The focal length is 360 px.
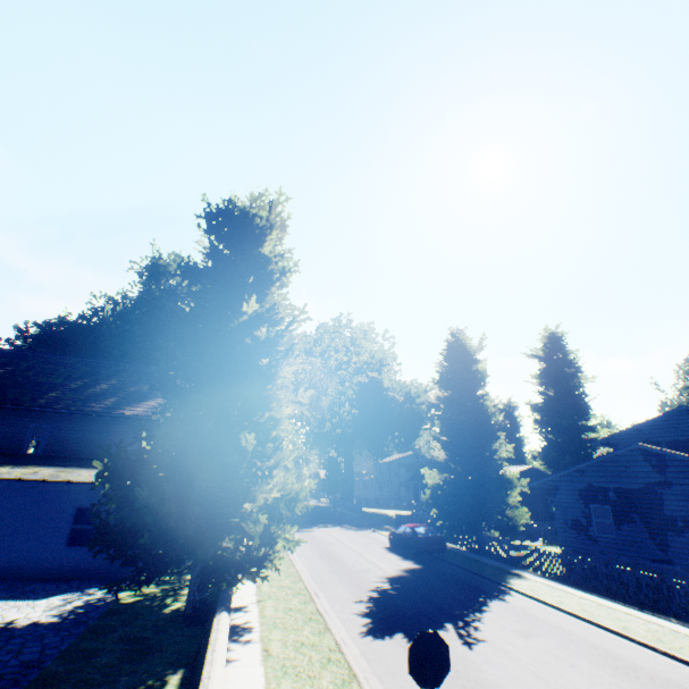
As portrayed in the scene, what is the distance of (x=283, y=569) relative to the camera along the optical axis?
55.2ft

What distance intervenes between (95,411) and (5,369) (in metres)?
7.76

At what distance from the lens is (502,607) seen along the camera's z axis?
1338 centimetres

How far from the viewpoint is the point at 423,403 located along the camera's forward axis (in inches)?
2074

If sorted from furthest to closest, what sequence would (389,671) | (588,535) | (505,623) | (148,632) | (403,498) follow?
1. (403,498)
2. (588,535)
3. (505,623)
4. (148,632)
5. (389,671)

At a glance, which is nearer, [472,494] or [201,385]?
[201,385]

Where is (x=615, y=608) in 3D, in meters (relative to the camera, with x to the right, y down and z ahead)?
(10.05, 9.79, 13.62)

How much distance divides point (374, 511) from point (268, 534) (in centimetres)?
4860

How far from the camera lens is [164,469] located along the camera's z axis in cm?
1222

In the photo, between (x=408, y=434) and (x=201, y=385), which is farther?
(x=408, y=434)

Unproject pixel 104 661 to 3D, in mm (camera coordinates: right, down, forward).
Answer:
(-5349, 7065, 8205)

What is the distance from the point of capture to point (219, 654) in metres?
6.95

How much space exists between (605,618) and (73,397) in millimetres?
26900

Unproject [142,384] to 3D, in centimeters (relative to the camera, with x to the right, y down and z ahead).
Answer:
(-1342, 262, 2413)

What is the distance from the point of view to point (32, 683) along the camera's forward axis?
23.7 ft

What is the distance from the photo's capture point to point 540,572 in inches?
745

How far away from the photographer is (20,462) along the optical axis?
17291mm

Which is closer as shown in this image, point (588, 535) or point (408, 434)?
point (588, 535)

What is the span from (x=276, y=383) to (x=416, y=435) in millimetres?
48696

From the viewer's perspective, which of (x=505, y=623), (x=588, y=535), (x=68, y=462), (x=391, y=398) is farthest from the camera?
(x=391, y=398)

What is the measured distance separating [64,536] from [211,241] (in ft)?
43.6

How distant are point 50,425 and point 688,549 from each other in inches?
1289

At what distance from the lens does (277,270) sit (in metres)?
15.3
